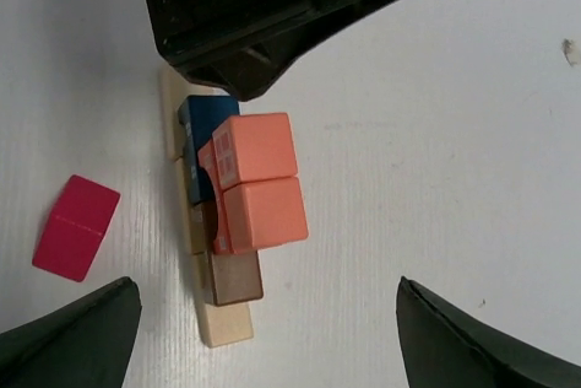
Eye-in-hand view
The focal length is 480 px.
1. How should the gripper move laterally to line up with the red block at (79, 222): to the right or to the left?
left
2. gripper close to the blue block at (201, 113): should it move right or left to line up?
left
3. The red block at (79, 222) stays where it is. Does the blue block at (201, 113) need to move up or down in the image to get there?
down
